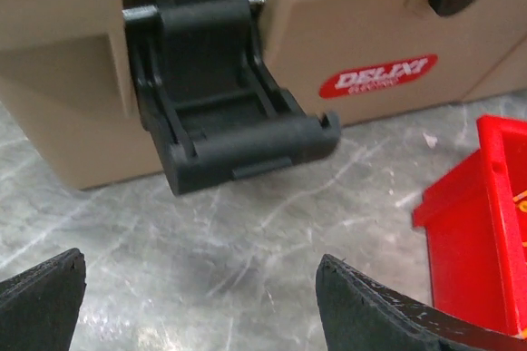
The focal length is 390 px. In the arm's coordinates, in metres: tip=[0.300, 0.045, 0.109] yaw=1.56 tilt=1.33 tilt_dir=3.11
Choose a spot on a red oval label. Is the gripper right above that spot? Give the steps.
Red oval label: at (376, 77)
Spot straight below the gripper: (189, 311)
Error right in the image ≈ 0.104 m
Error up in the image ≈ 0.129 m
Image right, in the arm's axes = (cos(yaw), sin(yaw)) = (cos(1.56), sin(1.56)) = (0.011, 1.000)
Image up, in the arm's axes = (-sin(yaw), cos(yaw)) = (-1.000, 0.011)
Move = error right × image right + error up × image up = 0.104 × (0.011, 1.000) + 0.129 × (-1.000, 0.011) = (-0.128, 0.105) m
New position = tip + move = (0.300, 0.045) + (-0.128, 0.105) = (0.172, 0.150) m
Length of the move = √((-0.128)² + 0.105²) = 0.166 m
Lined up (within 0.02 m)? 0.166 ≥ 0.02, so no
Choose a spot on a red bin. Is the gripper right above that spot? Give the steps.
Red bin: at (485, 284)
Spot straight below the gripper: (189, 311)
Error right in the image ≈ 0.151 m
Error up in the image ≈ 0.008 m
Image right, in the arm's axes = (cos(yaw), sin(yaw)) = (cos(1.56), sin(1.56)) = (0.011, 1.000)
Image up, in the arm's axes = (-sin(yaw), cos(yaw)) = (-1.000, 0.011)
Move = error right × image right + error up × image up = 0.151 × (0.011, 1.000) + 0.008 × (-1.000, 0.011) = (-0.006, 0.151) m
New position = tip + move = (0.300, 0.045) + (-0.006, 0.151) = (0.294, 0.196) m
Length of the move = √((-0.006)² + 0.151²) = 0.151 m
Lined up (within 0.02 m)? 0.151 ≥ 0.02, so no
